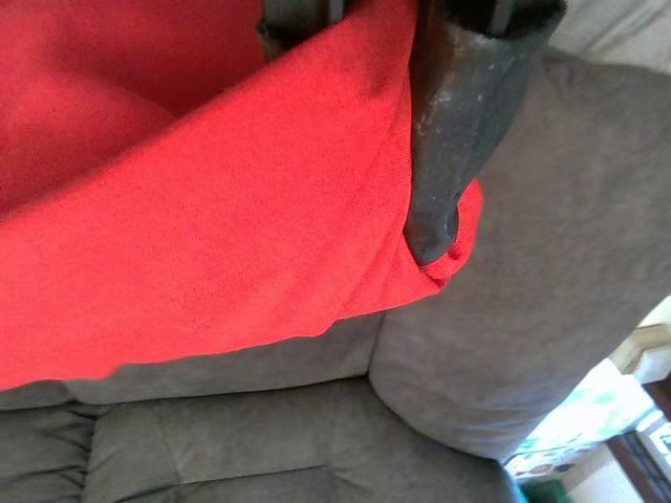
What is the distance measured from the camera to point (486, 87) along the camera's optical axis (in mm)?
52

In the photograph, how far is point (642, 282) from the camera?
1.251 feet

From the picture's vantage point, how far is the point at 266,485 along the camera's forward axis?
60.4 centimetres

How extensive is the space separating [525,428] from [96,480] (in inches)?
25.68

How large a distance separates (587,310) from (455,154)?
0.419 metres

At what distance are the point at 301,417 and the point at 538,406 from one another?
0.344 m

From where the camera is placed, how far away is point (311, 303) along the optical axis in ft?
0.256

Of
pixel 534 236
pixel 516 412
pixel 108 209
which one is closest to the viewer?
pixel 108 209

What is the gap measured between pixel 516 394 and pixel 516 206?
287 millimetres

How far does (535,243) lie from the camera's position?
0.366m

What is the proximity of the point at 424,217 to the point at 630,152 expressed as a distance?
1.056ft

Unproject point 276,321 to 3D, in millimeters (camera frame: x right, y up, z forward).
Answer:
(-12, -12, 78)

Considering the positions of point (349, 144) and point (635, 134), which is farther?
point (635, 134)

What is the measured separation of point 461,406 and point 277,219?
22.65 inches

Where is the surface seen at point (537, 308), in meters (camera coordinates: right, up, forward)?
(0.200, -0.052, 0.409)

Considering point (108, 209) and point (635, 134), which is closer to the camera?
point (108, 209)

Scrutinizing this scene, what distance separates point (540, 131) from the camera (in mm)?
320

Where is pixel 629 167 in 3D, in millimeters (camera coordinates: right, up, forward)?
(224, 69, 312)

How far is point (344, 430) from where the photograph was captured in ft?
2.090

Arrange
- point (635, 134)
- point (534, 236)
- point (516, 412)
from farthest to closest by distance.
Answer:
point (516, 412)
point (534, 236)
point (635, 134)

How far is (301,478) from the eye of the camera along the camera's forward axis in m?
0.610

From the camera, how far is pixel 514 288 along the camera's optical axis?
0.402 m

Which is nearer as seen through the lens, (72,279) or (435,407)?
(72,279)
